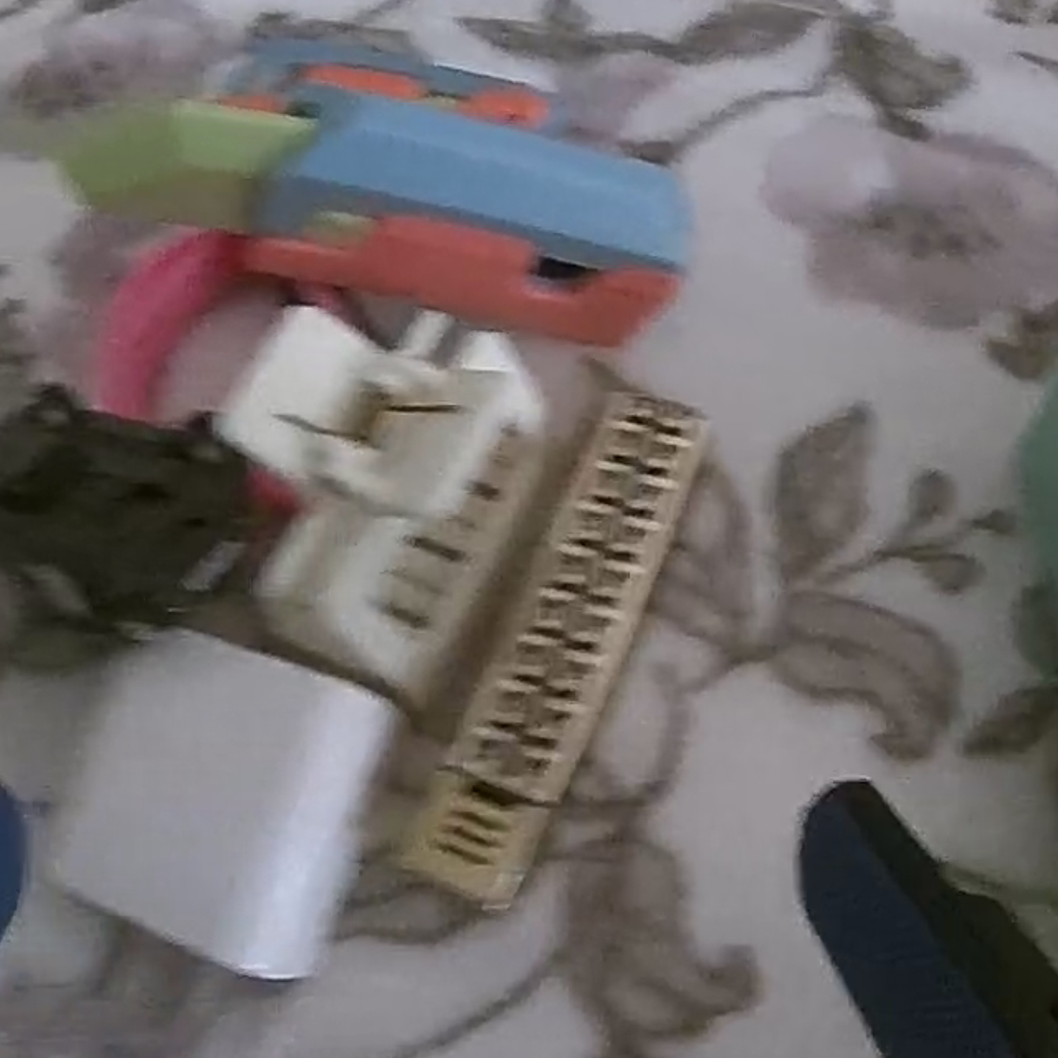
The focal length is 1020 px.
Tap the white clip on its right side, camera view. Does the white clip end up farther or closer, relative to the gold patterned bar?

Farther

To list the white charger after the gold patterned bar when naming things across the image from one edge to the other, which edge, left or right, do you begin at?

Right

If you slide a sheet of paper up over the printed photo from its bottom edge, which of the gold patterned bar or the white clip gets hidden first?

The gold patterned bar

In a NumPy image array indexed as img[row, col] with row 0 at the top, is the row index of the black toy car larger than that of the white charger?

No

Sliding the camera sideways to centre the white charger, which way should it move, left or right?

Left

